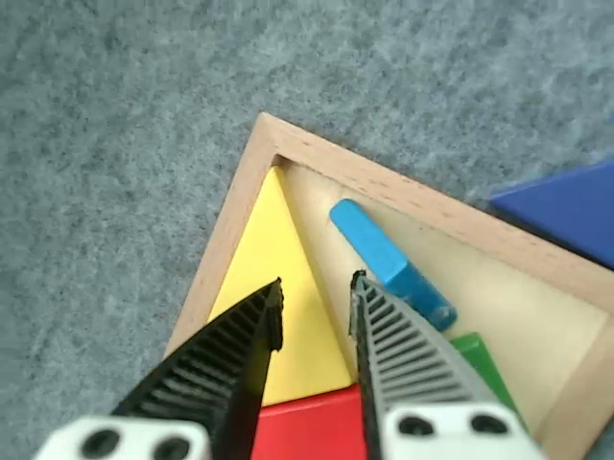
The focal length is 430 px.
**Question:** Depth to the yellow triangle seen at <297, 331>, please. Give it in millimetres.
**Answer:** 132 mm or so.

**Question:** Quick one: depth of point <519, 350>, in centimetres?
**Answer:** It's roughly 12.4 cm from the lens.

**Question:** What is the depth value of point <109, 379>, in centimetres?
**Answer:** Estimated at 16.4 cm.

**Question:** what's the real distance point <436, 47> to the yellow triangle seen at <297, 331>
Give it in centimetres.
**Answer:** Close to 9.1 cm.

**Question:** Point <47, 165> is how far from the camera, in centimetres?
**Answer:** Estimated at 16.0 cm.

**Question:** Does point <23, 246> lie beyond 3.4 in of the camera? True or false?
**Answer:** true

